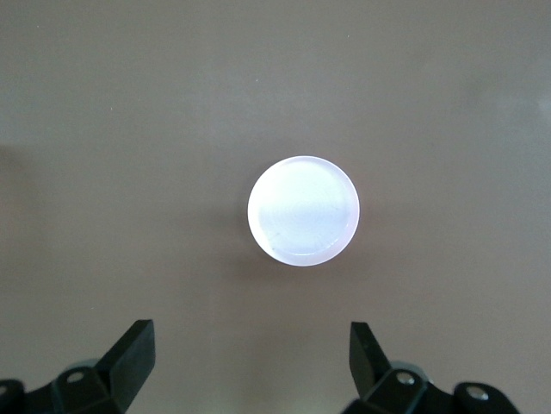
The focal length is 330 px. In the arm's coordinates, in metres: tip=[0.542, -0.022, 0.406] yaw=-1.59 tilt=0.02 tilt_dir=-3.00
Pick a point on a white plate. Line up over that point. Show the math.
White plate: pixel (303, 202)
Going straight down, the gripper lands at: (268, 211)
Offset right in the picture ≈ 0.059 m
Offset up in the picture ≈ 0.015 m
Picture right, in the arm's axes = (cos(yaw), sin(yaw)) = (cos(-1.59), sin(-1.59)) = (-0.019, -1.000)
Picture up, in the arm's axes = (-sin(yaw), cos(yaw)) = (1.000, -0.019)
Move = offset right * picture right + offset up * picture up = 0.059 * (-0.019, -1.000) + 0.015 * (1.000, -0.019) = (0.014, -0.059) m
Goal = tip + move = (0.542, -0.022) + (0.014, -0.059) = (0.556, -0.081) m
Length of the move = sqrt(0.014^2 + (-0.059)^2) = 0.061 m
Lined up to begin with (within 0.02 m)? 0.061 >= 0.02, so no
